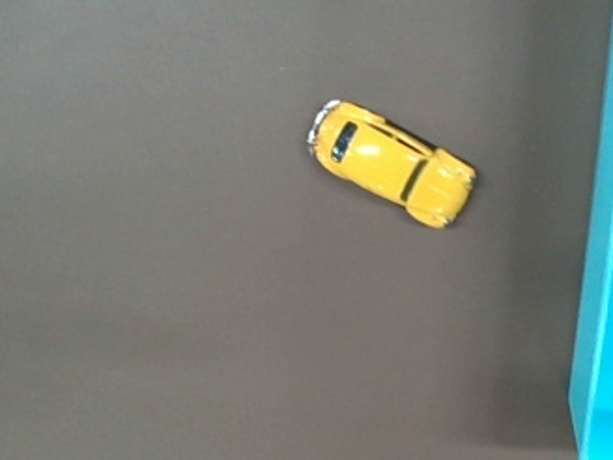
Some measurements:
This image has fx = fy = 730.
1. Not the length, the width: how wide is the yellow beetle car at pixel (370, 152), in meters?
Approx. 0.044 meters
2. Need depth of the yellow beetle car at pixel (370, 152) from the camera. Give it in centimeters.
Approx. 45.1 centimeters
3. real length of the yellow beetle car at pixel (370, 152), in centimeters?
Approx. 11.0 centimeters
